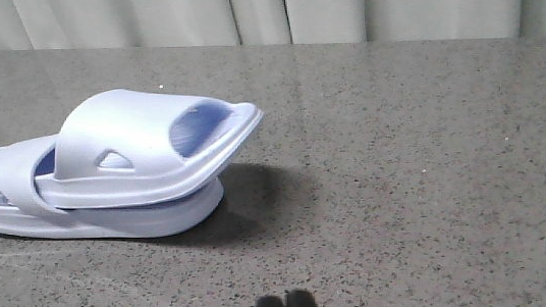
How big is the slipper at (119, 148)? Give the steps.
True size: about 12.2 cm
Opposite edges: (54, 148), (236, 148)
Size in the image = 236 - 54 = 182 px
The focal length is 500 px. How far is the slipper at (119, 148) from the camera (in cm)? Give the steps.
Depth = focal length * true size / size in the image = 500 * 12.2 / 182 = 33.5 cm
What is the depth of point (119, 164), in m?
0.331
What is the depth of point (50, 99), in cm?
63.2
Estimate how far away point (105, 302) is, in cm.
32.8
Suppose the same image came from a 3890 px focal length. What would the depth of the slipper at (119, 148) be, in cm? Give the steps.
Depth = focal length * true size / size in the image = 3890 * 12.2 / 182 = 260.8 cm
